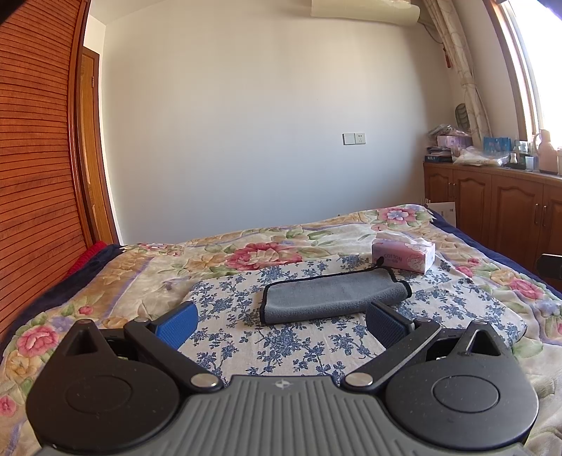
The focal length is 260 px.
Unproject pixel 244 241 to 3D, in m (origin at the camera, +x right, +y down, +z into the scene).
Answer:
(-0.164, -0.005, 1.082)

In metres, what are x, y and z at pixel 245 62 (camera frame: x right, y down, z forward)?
(-0.284, -1.333, 1.581)

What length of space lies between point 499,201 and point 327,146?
124.3 cm

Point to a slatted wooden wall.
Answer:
(32, 175)

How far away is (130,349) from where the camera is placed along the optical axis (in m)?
0.08

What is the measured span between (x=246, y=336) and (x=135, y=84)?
2.12 metres

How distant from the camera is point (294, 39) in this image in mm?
1539

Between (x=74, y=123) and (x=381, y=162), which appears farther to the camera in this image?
(x=381, y=162)

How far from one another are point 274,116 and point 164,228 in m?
1.20

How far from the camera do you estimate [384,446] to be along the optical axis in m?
0.04

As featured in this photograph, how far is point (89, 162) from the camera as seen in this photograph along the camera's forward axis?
4.858ft

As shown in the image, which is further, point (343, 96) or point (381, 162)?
point (381, 162)

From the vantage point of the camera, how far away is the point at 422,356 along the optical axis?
0.07m

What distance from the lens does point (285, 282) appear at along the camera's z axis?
65.3 cm

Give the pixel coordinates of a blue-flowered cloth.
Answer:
[288,337]

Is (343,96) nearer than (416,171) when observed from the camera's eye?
Yes

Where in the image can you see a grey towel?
(330, 296)

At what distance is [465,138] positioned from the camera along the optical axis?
1464 millimetres

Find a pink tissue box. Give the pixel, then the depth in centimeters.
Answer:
(404,256), 61.2 centimeters

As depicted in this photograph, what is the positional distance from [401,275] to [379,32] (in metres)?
2.10

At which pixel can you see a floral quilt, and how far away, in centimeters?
(246, 253), 96.9 centimeters

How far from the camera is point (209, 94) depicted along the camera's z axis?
64.53 inches
